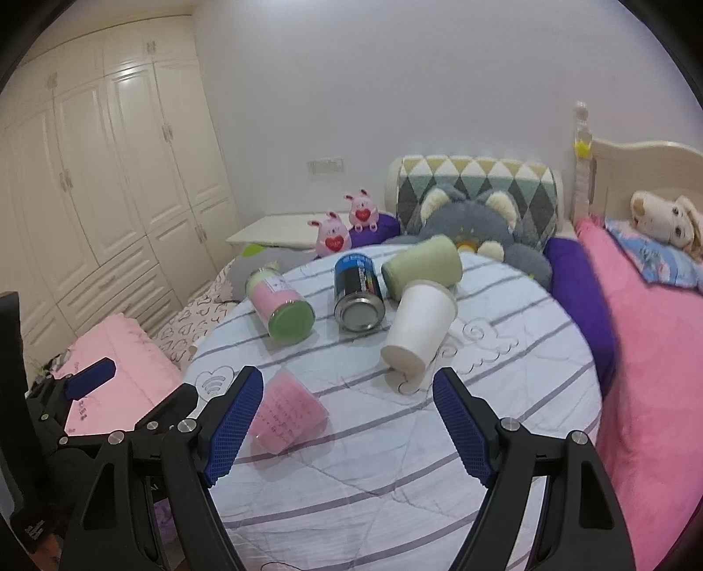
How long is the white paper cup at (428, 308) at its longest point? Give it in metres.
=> 0.11 m
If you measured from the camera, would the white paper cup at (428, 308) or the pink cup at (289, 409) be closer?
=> The pink cup
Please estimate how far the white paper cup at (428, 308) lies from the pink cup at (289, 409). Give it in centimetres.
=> 18 cm
